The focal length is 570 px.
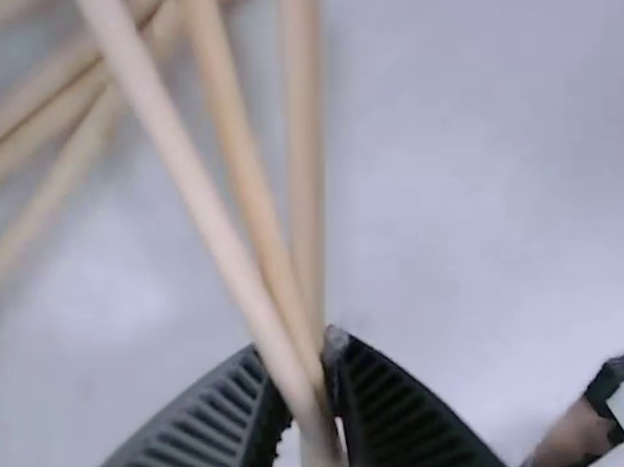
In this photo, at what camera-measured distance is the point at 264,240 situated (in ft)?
0.382

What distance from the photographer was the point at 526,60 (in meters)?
0.127

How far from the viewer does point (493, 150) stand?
0.136 metres

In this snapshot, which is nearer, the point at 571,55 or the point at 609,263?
the point at 571,55

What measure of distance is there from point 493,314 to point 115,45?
0.381 ft

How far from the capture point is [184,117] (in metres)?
0.126

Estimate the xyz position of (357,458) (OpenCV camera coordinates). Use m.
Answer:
(0.008, 0.037, 0.095)

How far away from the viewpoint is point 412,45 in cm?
12.3

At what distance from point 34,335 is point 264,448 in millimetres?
80

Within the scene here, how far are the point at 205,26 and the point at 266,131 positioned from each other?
0.025 meters

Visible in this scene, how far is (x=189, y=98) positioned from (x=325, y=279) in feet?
0.183

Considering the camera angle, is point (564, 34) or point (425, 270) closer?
point (564, 34)

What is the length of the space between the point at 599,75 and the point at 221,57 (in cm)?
8.5

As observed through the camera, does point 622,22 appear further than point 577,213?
No

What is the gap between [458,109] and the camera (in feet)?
0.429

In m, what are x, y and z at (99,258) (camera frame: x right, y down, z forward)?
(-0.051, 0.006, 0.141)

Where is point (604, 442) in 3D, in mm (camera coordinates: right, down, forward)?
(97, 69, 186)

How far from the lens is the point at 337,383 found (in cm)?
11.7

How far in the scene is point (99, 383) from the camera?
15.8 centimetres

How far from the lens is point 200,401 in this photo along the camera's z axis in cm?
10.3

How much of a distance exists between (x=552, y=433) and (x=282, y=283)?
0.394 ft
